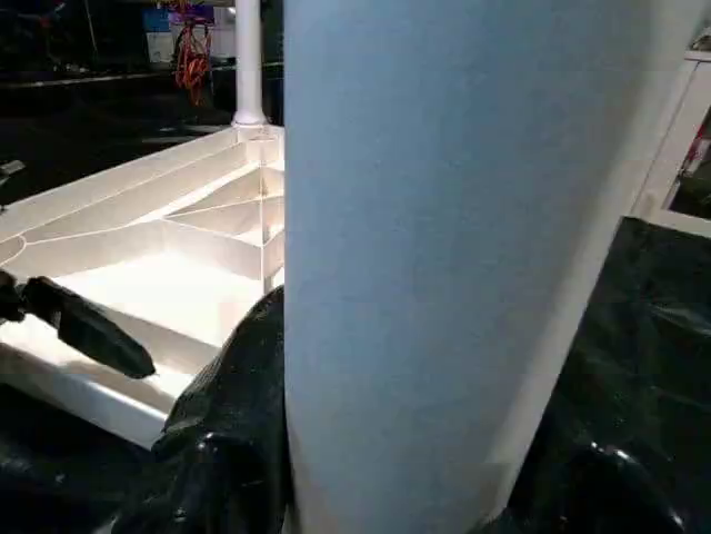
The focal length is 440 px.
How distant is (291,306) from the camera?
6.9 cm

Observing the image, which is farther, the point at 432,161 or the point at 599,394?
the point at 599,394

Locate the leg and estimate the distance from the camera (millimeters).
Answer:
(446, 256), 54 millimeters

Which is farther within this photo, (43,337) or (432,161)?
(43,337)

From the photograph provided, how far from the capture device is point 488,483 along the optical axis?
0.236ft

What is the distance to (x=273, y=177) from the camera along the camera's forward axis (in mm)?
543

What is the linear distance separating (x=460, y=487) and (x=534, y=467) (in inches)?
0.50

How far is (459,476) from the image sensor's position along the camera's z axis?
0.070 m

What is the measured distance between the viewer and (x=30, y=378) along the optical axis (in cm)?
27.4

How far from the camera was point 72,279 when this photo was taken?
0.377 m

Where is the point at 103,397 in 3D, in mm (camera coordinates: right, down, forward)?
(-141, 72, 245)

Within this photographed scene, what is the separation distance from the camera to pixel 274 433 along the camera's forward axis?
6.9 centimetres

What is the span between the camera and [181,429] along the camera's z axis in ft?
0.204

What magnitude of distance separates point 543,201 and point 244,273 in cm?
37.3

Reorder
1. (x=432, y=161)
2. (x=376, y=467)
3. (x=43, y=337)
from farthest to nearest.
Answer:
(x=43, y=337)
(x=376, y=467)
(x=432, y=161)

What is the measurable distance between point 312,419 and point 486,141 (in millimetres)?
50

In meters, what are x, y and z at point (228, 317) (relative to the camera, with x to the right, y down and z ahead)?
(-0.103, 0.038, 0.356)

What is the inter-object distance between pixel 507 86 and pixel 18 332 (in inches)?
14.23
